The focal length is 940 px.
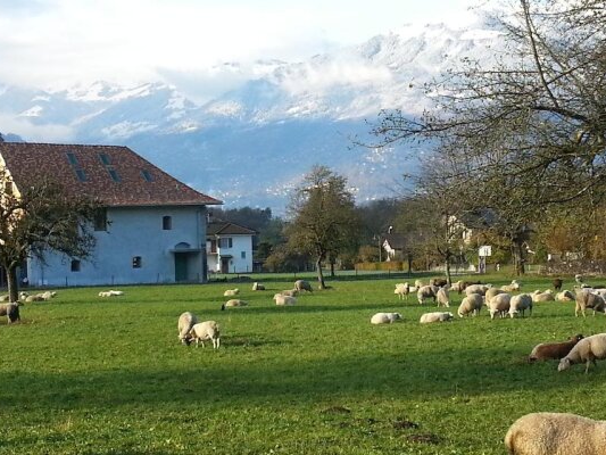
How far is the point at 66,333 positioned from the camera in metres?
28.2

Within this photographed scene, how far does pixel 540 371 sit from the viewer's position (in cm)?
1709

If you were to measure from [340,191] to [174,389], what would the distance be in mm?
48541

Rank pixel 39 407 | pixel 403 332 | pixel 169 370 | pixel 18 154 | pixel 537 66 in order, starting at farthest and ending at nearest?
pixel 18 154 > pixel 403 332 > pixel 169 370 > pixel 39 407 > pixel 537 66

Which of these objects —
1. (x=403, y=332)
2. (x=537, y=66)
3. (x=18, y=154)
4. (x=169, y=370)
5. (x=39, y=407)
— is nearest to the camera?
(x=537, y=66)

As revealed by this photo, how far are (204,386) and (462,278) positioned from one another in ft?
173

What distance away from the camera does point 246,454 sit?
1077cm

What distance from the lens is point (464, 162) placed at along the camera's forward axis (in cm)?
1039

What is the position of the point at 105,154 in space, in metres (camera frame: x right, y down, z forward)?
(-16.76, -6.21, 80.22)

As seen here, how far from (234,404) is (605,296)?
20.0 meters

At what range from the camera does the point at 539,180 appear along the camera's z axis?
1020cm

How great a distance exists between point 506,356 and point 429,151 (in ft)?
27.1

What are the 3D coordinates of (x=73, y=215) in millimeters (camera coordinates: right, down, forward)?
(-9927, -516, 40956)

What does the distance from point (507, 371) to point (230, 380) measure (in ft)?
16.9

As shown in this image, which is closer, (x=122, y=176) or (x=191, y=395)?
(x=191, y=395)

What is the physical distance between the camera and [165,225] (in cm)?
7743

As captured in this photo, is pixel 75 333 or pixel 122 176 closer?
pixel 75 333

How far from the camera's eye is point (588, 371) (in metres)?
16.8

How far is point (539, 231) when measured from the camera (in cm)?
1298

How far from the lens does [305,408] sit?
14229mm

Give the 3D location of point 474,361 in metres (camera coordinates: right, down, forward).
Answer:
(3.41, 2.65, 18.64)

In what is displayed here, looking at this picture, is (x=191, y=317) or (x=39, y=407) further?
(x=191, y=317)

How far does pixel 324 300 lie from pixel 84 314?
11.2 metres
